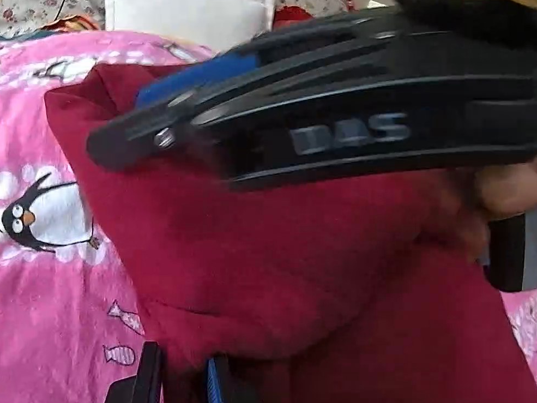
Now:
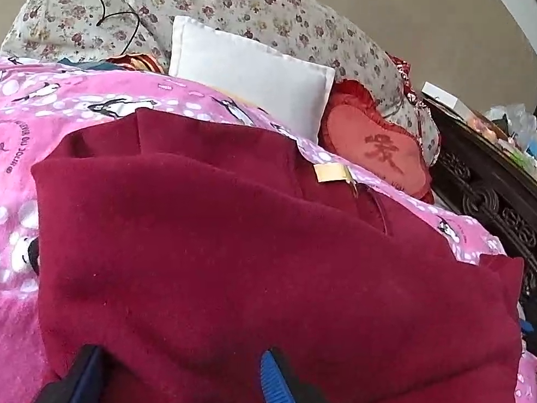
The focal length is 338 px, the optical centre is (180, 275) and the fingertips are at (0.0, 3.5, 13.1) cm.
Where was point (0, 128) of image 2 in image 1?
out of view
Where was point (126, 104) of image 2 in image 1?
[69, 65]
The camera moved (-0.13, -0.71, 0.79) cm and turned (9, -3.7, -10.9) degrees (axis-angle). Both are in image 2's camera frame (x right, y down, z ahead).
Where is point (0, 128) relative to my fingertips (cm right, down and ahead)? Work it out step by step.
Match in image 1: out of view, so can't triangulate
Estimated depth ≈ 17.6 cm
Right of the camera ≈ -11.3 cm
Down from the camera ≈ -9.2 cm
Offset = (right, down, depth) - fingertips = (-11.3, -9.2, 17.6) - (0.0, 3.5, 13.1) = (-11.3, -12.7, 4.5) cm
Between the fingers? no
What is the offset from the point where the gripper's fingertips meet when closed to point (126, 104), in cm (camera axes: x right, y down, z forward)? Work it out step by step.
Match in image 1: (69, 65)
Lens distortion: too large to triangulate
Estimated depth ≈ 23.0 cm
Right of the camera ≈ -4.1 cm
Down from the camera ≈ -12.9 cm
Offset = (right, down, depth) - fingertips = (-4.1, -12.9, 23.0) - (0.0, 3.5, 13.1) = (-4.1, -16.4, 9.9) cm
Between the fingers? no
